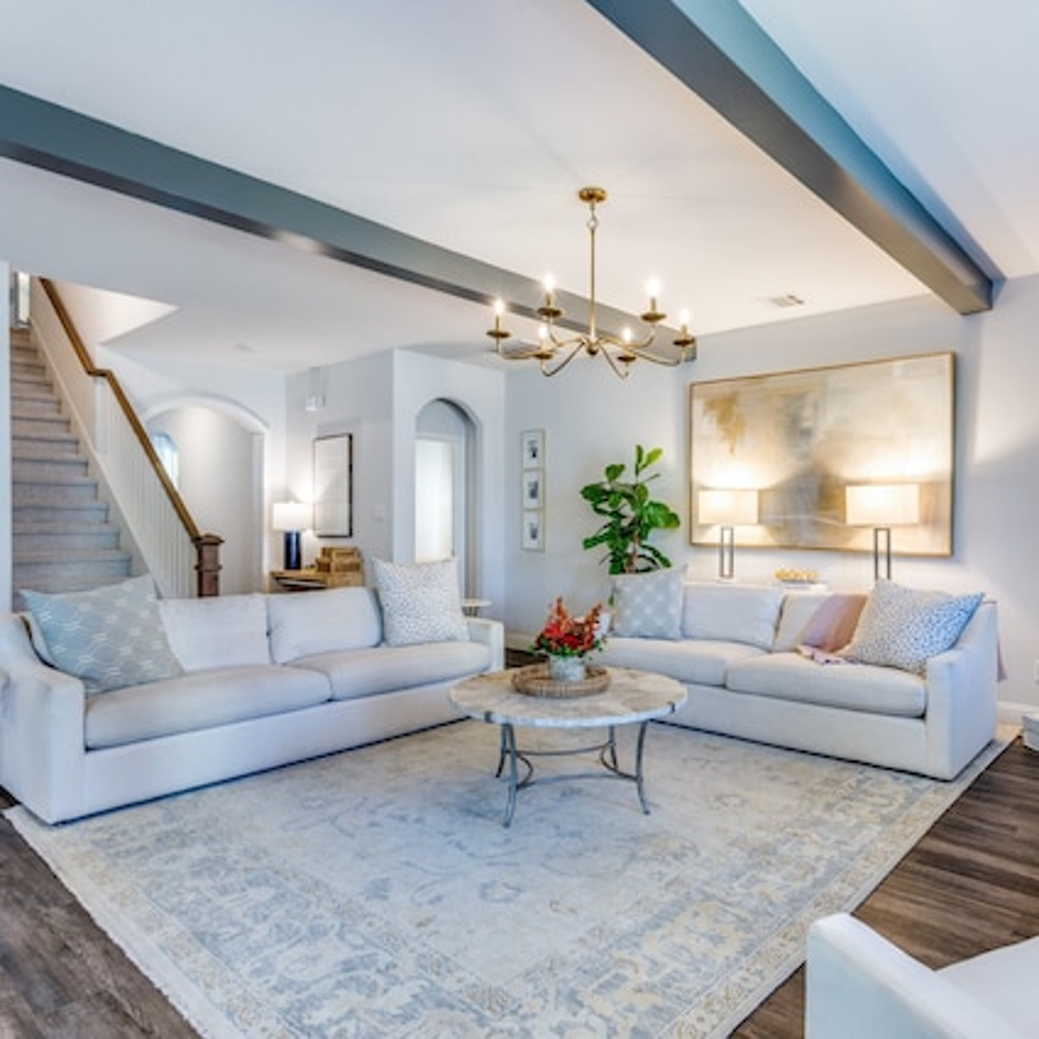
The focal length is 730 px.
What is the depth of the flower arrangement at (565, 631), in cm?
322.7
